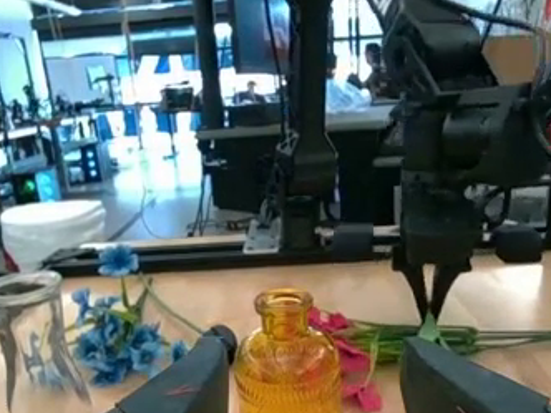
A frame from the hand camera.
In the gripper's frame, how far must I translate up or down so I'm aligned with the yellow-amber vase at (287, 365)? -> down: 9.7 centimeters
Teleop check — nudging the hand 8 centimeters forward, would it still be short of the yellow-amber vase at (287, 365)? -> yep
